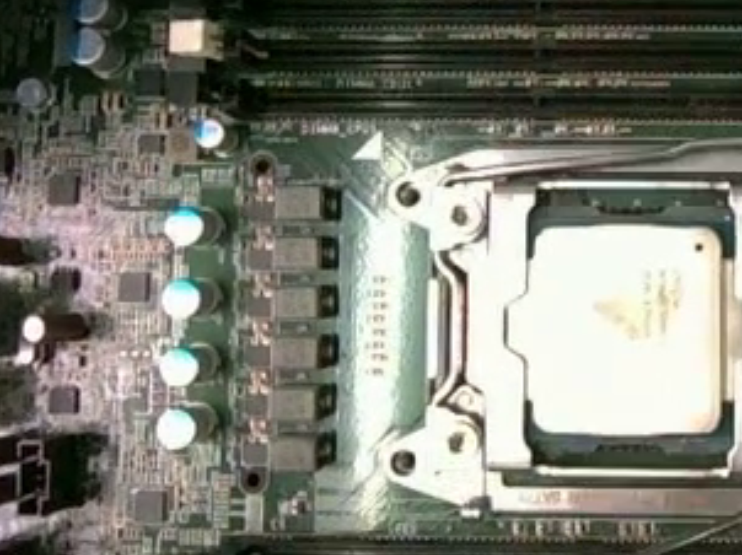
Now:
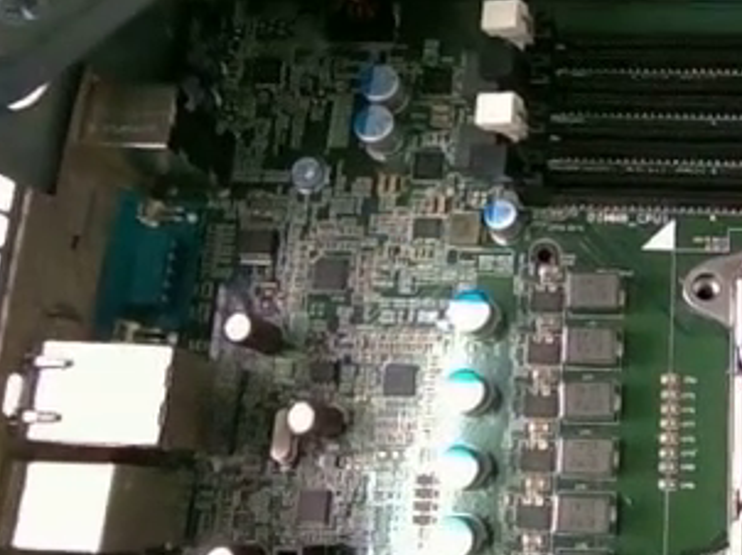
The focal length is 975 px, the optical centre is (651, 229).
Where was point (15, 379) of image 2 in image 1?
out of view
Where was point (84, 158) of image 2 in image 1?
out of view
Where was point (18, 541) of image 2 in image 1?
out of view
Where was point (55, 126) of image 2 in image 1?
out of view
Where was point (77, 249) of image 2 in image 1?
out of view
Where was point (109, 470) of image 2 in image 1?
out of view
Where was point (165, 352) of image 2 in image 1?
out of view
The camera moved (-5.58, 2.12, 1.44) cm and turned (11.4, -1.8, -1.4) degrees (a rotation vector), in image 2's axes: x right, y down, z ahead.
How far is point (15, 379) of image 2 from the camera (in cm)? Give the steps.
In image 1: out of view, so can't triangulate
Depth by eye ≈ 16.0 cm
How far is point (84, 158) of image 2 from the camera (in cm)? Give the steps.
In image 1: out of view, so can't triangulate
Depth by eye ≈ 17.6 cm
